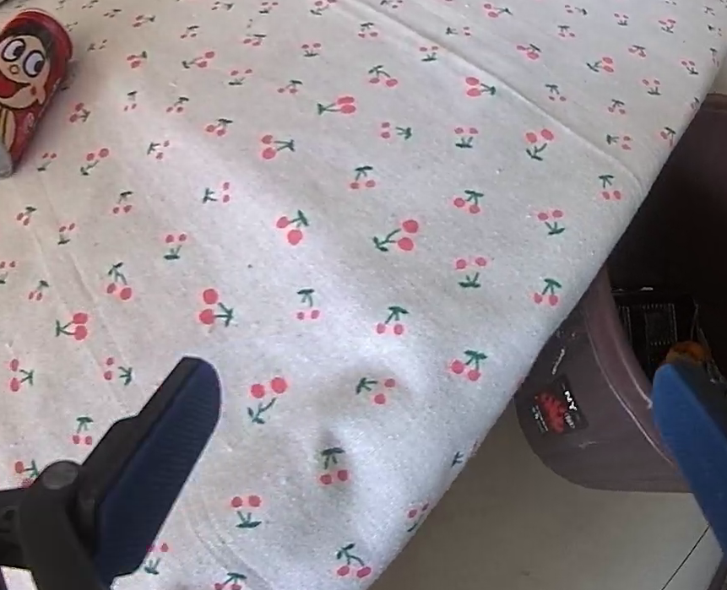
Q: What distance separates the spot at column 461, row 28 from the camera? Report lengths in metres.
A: Maybe 0.25 metres.
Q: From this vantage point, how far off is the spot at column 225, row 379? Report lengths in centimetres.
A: Estimated at 18 centimetres.
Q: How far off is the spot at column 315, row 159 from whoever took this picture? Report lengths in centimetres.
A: I'd say 21 centimetres.
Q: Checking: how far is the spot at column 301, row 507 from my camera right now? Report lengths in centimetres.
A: Looks like 16 centimetres.
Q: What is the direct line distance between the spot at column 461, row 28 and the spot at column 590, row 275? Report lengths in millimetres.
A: I'd say 154 millimetres.
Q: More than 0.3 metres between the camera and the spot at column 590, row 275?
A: No
